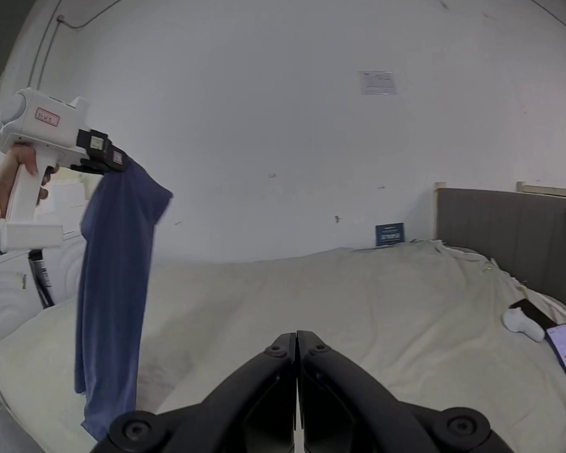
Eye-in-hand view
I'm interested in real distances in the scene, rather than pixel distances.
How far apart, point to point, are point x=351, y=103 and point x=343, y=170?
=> 40.2 cm
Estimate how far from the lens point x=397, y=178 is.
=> 118.6 cm
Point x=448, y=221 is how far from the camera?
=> 95.8 cm
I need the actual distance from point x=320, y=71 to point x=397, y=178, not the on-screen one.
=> 77.3 cm
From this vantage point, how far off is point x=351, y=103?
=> 115.3 cm
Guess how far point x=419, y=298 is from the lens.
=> 58.9 cm
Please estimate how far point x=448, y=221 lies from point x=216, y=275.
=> 120.0 cm
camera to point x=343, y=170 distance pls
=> 122.1 cm
